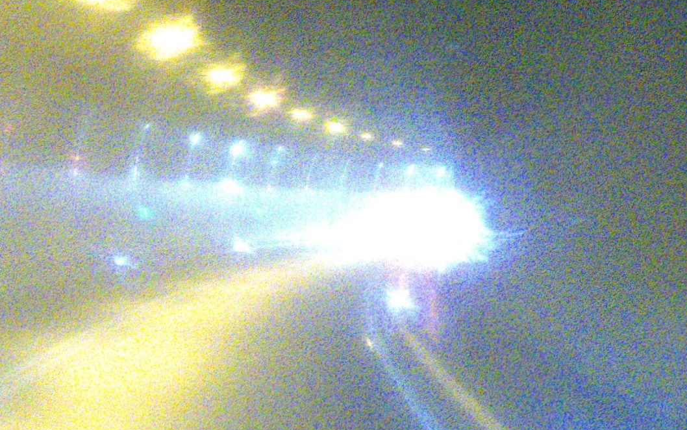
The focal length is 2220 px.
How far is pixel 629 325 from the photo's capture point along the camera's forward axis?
59.1 feet

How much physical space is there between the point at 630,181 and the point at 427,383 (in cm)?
264

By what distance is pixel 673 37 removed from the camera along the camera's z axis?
1651 cm

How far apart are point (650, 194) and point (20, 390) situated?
5.38 metres

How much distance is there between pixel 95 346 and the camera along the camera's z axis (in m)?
24.3

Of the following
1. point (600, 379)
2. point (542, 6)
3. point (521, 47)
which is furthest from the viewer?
point (521, 47)

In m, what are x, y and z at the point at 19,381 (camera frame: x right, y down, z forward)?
(-2.83, 1.45, 19.32)

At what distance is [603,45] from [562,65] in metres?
3.15

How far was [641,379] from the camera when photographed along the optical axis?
16.9 meters

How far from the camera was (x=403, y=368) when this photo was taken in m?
22.3

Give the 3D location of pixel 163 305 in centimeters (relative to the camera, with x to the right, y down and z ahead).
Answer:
(-285, 143, 3528)

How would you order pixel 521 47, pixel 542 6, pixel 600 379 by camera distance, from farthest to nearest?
pixel 521 47, pixel 542 6, pixel 600 379

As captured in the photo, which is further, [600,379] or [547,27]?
[547,27]

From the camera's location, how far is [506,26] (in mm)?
29273

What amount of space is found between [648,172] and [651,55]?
102 centimetres

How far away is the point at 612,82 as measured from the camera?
65.3 feet

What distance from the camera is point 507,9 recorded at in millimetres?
28135

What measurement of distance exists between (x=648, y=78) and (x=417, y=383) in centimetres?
415

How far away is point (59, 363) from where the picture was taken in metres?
22.0

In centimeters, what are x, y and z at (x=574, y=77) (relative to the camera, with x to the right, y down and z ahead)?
(231, -137, 2249)

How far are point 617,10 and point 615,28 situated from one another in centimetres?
59

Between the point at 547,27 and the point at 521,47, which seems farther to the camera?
the point at 521,47
